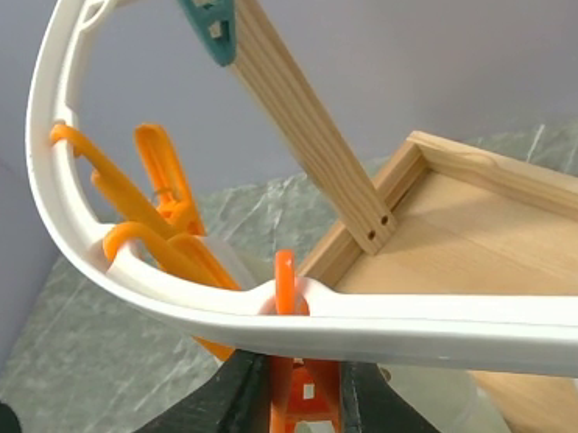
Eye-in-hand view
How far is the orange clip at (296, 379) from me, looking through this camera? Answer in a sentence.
The orange clip at (296, 379) sits about 14.0 centimetres away.

